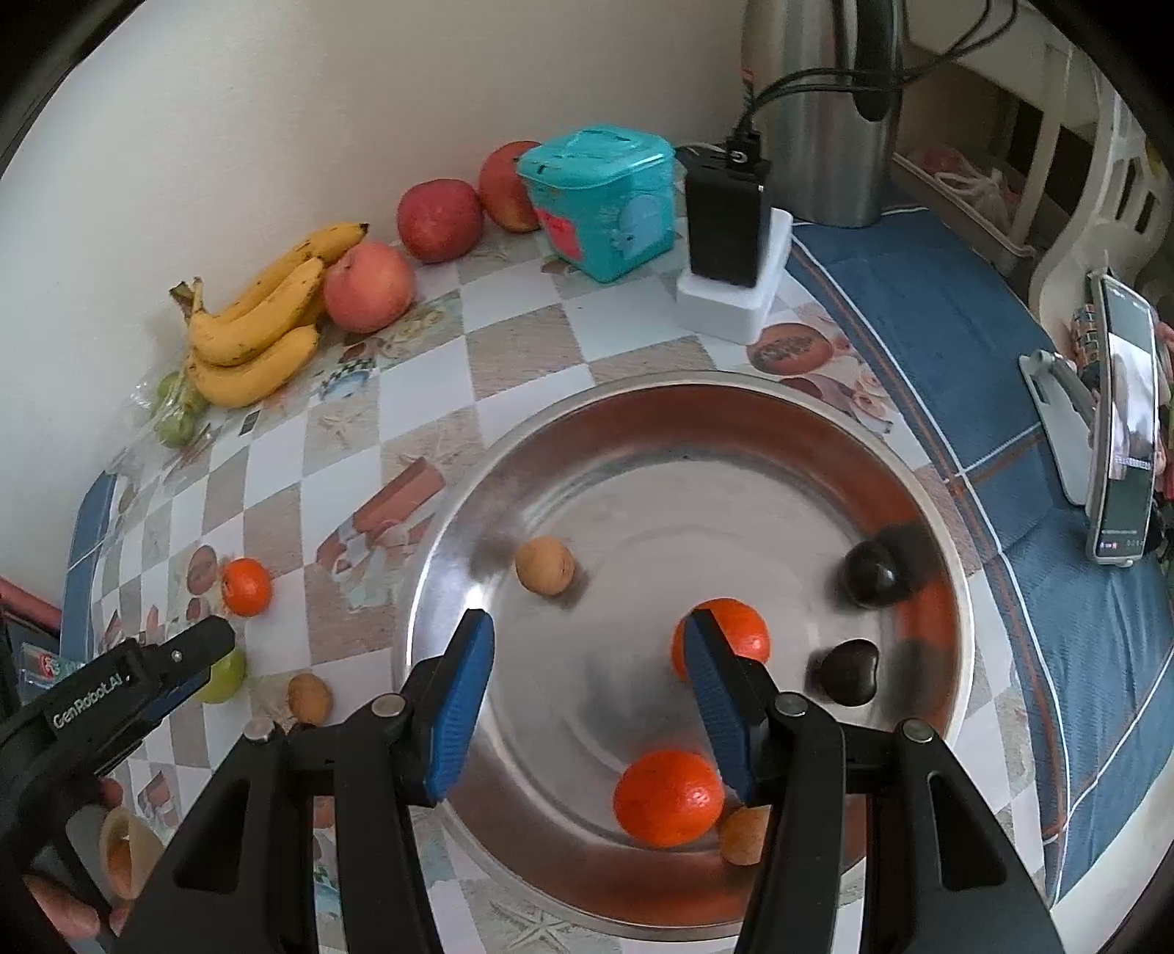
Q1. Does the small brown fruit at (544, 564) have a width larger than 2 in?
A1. nope

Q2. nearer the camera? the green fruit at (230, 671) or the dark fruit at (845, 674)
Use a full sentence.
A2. Of the green fruit at (230, 671) and the dark fruit at (845, 674), the camera is closer to the dark fruit.

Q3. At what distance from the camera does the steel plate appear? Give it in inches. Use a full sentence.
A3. The depth at the steel plate is 8.1 in.

